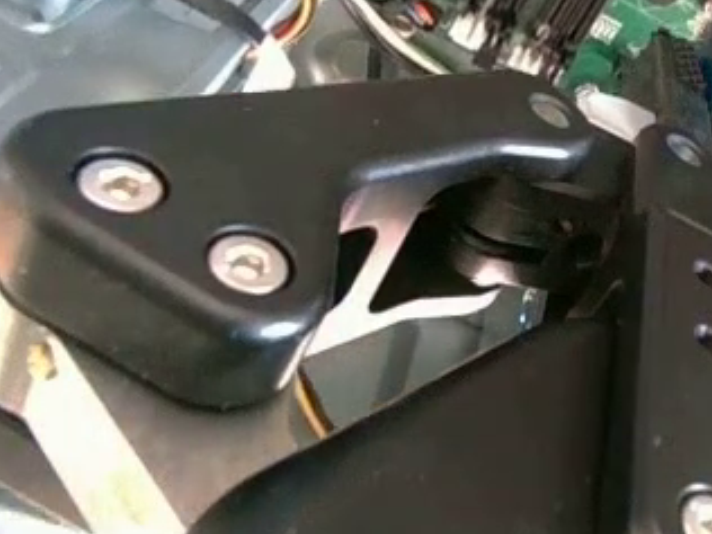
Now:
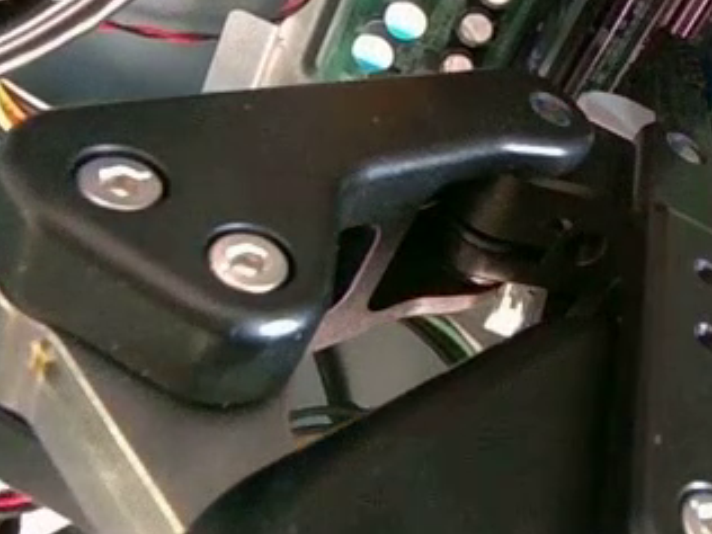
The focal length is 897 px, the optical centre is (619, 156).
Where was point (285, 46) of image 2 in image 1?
out of view
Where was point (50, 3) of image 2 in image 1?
out of view
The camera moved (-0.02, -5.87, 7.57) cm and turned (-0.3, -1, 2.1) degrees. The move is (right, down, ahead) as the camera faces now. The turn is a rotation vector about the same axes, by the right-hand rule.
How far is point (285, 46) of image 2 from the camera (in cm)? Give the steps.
In image 1: out of view, so can't triangulate
Depth by eye ~ 18.7 cm
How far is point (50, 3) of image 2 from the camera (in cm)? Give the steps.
In image 1: out of view, so can't triangulate
Depth by eye ~ 11.9 cm
